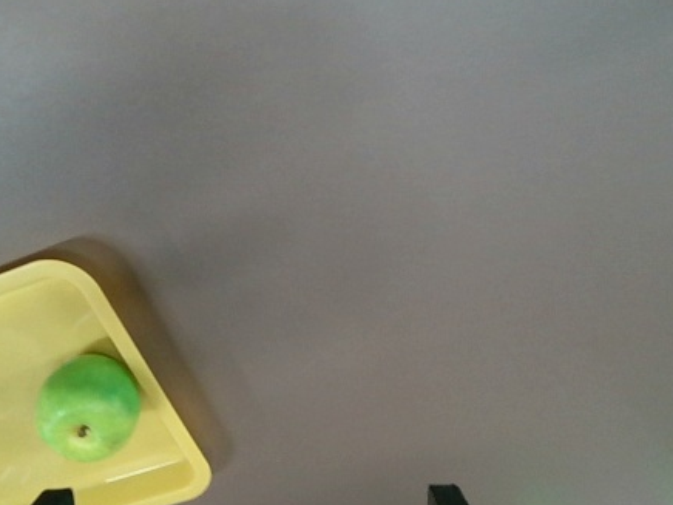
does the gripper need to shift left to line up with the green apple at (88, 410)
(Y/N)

Y

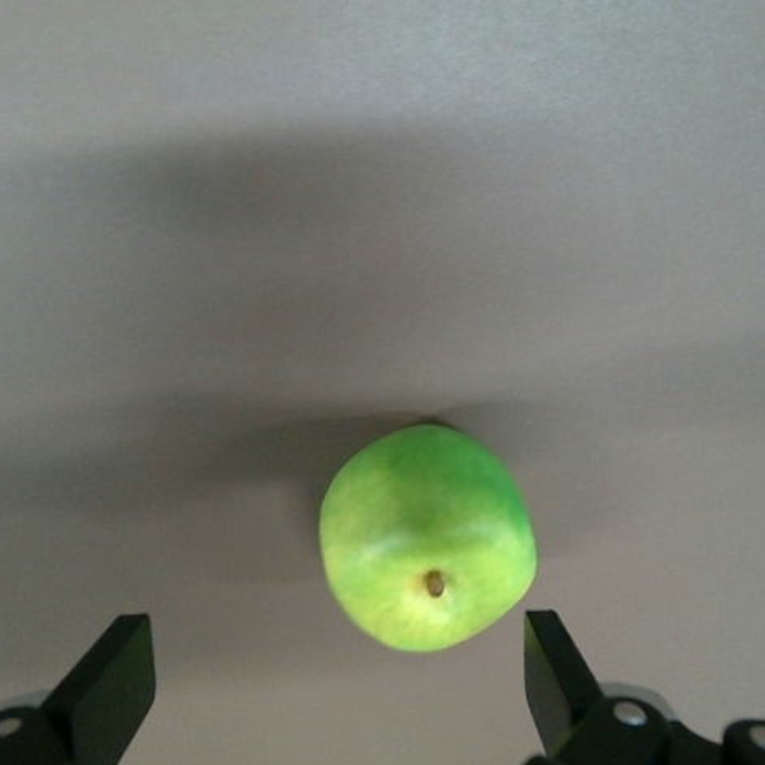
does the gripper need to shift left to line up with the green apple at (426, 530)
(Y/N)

N

